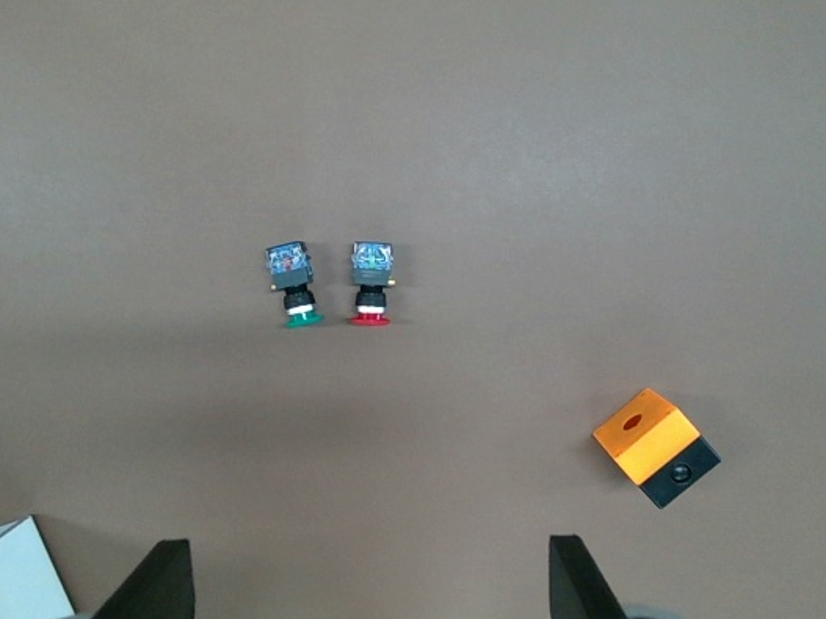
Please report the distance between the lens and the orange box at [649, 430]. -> around 20.9 inches
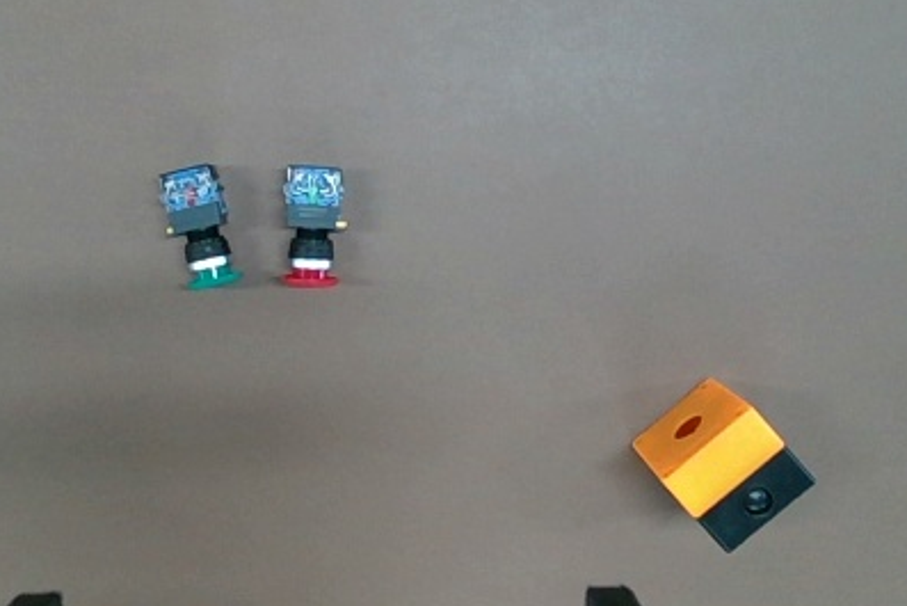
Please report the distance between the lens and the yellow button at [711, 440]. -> around 21.1 inches
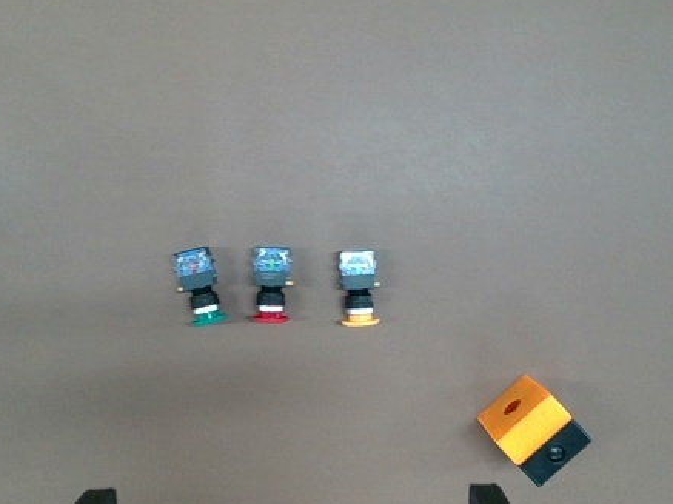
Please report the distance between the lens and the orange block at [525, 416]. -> around 22.6 inches
